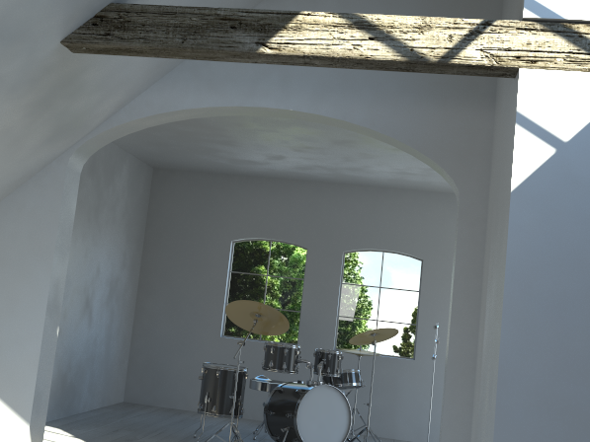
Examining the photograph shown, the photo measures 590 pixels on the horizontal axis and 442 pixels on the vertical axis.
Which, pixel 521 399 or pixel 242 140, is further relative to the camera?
pixel 242 140

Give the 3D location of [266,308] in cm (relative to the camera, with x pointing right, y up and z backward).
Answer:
(-26, -80, -805)

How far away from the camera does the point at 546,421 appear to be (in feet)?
13.2

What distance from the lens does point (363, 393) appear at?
34.3 ft

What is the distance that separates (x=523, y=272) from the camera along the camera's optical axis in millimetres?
4112

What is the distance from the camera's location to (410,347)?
10557 mm

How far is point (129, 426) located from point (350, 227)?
360 centimetres

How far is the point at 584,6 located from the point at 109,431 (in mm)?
6017

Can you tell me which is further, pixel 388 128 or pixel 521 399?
pixel 388 128

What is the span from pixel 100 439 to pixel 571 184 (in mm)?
5242

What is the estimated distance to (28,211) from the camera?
5.79m

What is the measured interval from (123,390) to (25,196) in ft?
17.8

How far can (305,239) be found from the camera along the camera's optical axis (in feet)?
35.3

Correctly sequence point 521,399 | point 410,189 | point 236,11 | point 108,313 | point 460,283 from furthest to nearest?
point 410,189 → point 108,313 → point 460,283 → point 236,11 → point 521,399

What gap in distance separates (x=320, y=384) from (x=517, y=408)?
436 centimetres

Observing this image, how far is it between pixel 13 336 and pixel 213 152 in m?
4.18

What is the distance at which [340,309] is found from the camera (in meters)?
10.7

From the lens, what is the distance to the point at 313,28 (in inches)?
173

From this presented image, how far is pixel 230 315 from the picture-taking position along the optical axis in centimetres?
831

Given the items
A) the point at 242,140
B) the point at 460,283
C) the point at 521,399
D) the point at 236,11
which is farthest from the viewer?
the point at 242,140

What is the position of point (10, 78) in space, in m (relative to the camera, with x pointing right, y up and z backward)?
(-1.51, 0.76, -4.55)

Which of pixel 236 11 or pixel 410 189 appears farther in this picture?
pixel 410 189

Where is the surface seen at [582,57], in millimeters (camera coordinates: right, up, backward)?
(1359, 776, -4206)
